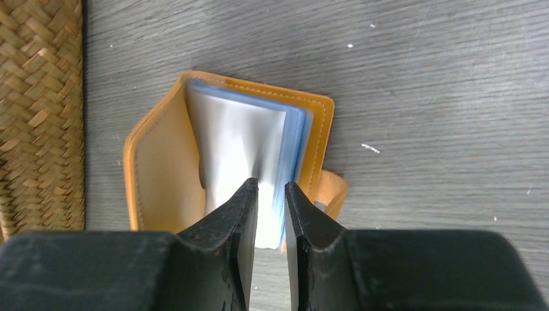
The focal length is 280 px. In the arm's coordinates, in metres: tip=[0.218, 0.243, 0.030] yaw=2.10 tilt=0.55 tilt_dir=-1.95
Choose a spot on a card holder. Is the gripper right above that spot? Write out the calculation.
Card holder: pixel (164, 191)
Spot straight below the gripper: (271, 186)
Error right in the picture ~ -0.035 m
Error up in the picture ~ 0.012 m
Picture right, in the arm's axes = (cos(yaw), sin(yaw)) = (cos(2.10), sin(2.10)) = (-0.505, 0.863)
Picture up, in the arm's axes = (-sin(yaw), cos(yaw)) = (-0.863, -0.505)
Move = error right * picture right + error up * picture up = -0.035 * (-0.505, 0.863) + 0.012 * (-0.863, -0.505) = (0.007, -0.036) m
Target = tip + move = (0.218, 0.243) + (0.007, -0.036) = (0.225, 0.207) m
Length of the move = sqrt(0.007**2 + (-0.036)**2) = 0.037 m
Lined up (within 0.02 m)? 0.037 >= 0.02, so no
